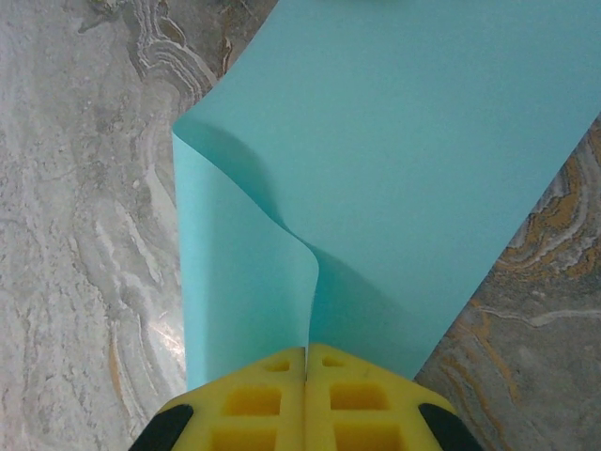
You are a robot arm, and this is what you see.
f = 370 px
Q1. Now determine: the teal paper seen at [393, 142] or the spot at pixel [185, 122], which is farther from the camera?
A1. The spot at pixel [185, 122]

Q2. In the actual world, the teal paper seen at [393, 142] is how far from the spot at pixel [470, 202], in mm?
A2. 25 millimetres

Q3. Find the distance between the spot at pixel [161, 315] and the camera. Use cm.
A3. 11.1 centimetres

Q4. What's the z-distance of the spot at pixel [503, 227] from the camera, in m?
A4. 0.091 metres

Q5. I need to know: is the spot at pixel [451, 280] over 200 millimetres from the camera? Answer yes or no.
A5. No

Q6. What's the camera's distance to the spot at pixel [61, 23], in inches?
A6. 5.8 inches

